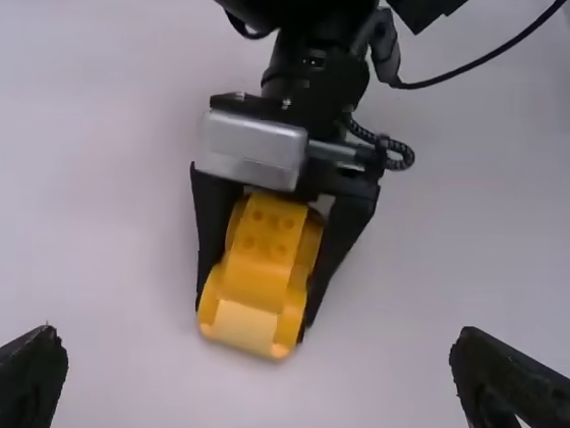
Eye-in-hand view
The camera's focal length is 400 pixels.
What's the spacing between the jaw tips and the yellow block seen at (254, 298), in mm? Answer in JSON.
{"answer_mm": 116}
